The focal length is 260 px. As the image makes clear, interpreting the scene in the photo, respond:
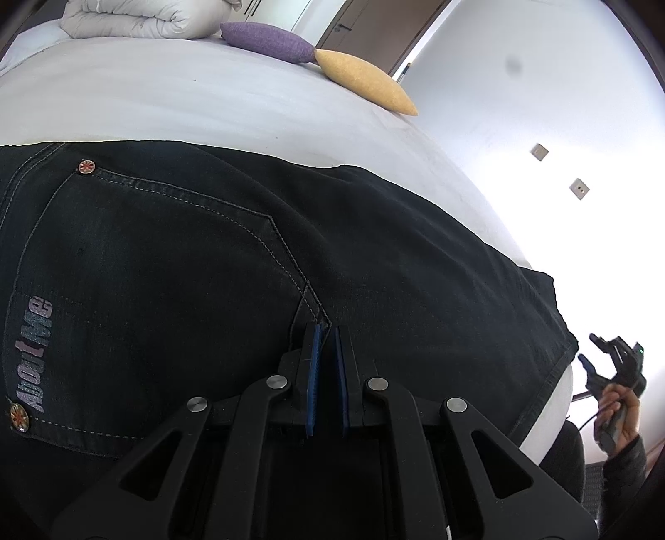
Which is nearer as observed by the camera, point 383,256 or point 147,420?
point 147,420

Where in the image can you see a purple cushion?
[266, 37]

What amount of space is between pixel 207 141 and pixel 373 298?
0.660 ft

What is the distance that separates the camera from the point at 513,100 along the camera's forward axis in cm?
128.9

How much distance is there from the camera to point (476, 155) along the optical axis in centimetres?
162.3

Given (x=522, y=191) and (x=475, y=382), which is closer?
(x=475, y=382)

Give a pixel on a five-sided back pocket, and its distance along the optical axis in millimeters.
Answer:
(137, 270), 98 millimeters

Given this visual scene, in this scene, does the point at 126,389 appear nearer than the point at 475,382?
Yes

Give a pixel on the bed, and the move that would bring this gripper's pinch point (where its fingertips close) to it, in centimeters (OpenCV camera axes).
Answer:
(199, 99), offset (-16.4, -25.7, 12.0)

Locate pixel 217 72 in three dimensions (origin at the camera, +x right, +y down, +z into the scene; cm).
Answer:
(-21.7, -39.6, 36.7)

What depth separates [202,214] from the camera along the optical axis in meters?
0.13

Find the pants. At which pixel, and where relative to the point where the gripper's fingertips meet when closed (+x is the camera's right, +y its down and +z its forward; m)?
[233,266], offset (-0.046, -0.037, -0.007)

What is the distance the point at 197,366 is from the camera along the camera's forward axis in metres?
0.09

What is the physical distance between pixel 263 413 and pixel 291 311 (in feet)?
0.22

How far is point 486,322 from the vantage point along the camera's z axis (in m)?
0.20

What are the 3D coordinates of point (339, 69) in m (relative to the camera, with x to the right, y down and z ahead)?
(0.051, -0.762, 0.764)

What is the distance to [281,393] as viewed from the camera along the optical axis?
0.233 feet

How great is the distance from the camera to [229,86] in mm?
328

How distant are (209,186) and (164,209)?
35mm

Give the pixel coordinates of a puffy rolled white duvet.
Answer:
(145, 16)

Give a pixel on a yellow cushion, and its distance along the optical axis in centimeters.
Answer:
(366, 81), 78.3 centimeters

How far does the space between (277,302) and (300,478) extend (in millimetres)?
84

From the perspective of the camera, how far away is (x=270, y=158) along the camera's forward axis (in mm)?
193
